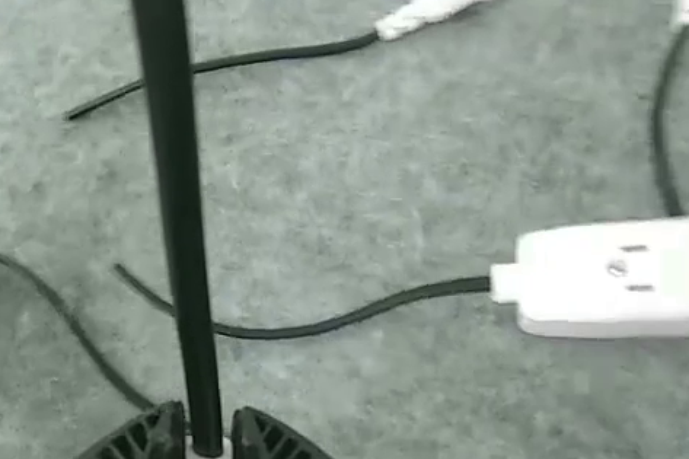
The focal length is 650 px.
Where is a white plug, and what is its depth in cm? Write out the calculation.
Pixel: (615, 279)
Opposite edges: (598, 225), (601, 337)
Apparent span = √((601 − 598)² + (337 − 225)²) = 112 px
Real span ≈ 3.2 cm
Depth = focal length × real span / apparent span = 650 × 3.2 / 112 = 18.6 cm
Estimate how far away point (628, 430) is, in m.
0.186
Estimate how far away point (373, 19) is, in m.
0.255
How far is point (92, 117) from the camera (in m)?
0.267
